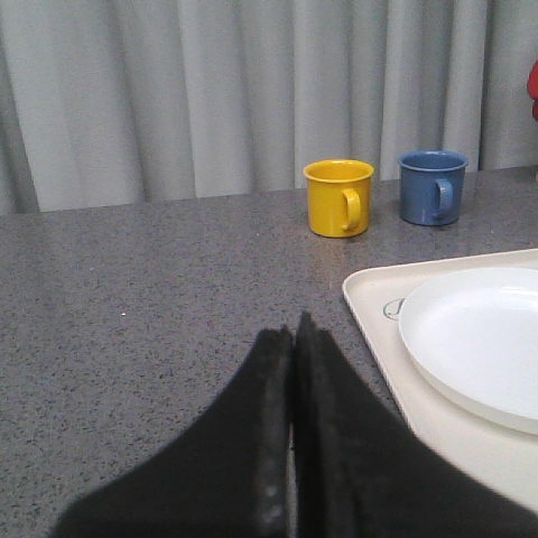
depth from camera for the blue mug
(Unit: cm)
Somewhere near 58.1 cm.
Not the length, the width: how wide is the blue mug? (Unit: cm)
It measures about 6.6 cm.
